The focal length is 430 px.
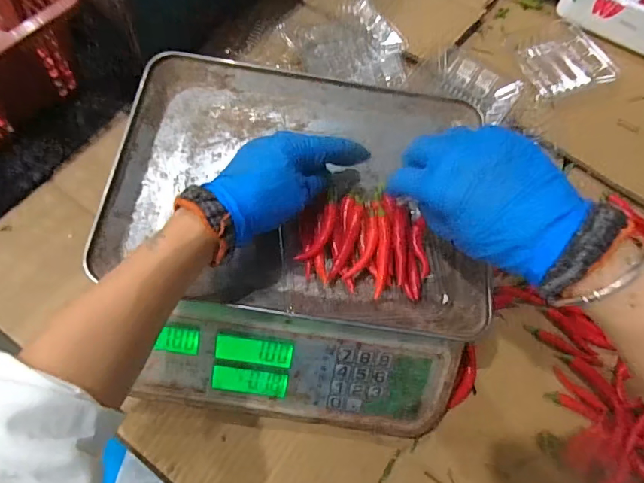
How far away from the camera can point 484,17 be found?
658 millimetres

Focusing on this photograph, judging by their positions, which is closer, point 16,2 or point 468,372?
point 468,372

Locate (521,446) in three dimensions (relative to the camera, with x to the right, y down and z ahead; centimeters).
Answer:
(19.7, 20.3, 44.6)

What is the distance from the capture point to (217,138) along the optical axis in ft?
1.326

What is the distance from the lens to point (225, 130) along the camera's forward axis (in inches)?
16.11

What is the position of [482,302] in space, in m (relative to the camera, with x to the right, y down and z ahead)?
(0.131, 0.050, 0.367)

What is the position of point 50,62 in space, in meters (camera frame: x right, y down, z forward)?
(-0.313, -0.205, 0.478)

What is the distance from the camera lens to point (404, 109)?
0.439 meters

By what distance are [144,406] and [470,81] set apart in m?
0.542

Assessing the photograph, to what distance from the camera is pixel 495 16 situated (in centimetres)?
67.0

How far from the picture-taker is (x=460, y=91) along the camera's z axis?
0.578 metres

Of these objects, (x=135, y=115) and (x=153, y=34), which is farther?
(x=153, y=34)

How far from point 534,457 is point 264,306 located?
0.316m

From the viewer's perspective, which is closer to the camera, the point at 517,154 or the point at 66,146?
the point at 517,154

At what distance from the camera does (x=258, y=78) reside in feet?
1.408

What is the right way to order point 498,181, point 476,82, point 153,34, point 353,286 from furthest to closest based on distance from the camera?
point 476,82 → point 153,34 → point 353,286 → point 498,181

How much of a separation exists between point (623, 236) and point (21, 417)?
33.7cm

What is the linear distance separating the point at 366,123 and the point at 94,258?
0.274 meters

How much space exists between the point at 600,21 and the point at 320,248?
0.574 m

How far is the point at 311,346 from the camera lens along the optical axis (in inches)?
15.03

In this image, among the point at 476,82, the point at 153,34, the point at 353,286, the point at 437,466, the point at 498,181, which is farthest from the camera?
the point at 476,82

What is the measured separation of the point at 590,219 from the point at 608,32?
1.758ft

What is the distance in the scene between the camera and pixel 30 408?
0.212 m
